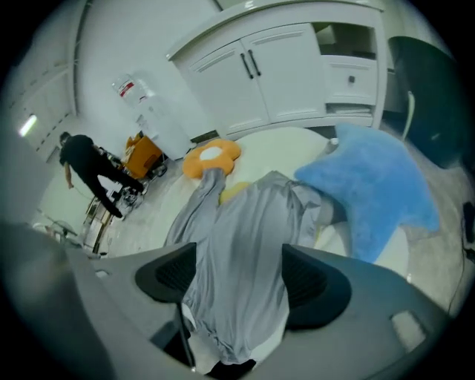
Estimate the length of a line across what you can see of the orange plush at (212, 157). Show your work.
Real size ≈ 27.7 cm
Edges: (184, 161), (240, 154)
Size in pixels = √((240 − 184)² + (161 − 154)²) = 56 px
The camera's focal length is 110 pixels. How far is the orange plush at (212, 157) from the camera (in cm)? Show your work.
Depth = focal length × real size ÷ size in pixels = 110 × 27.7 ÷ 56 = 54.4 cm
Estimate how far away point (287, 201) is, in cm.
24.6
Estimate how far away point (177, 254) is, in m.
0.060
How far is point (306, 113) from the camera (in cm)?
44.6
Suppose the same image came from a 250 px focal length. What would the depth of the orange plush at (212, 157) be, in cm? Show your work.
Depth = focal length × real size ÷ size in pixels = 250 × 27.7 ÷ 56 = 123.7 cm
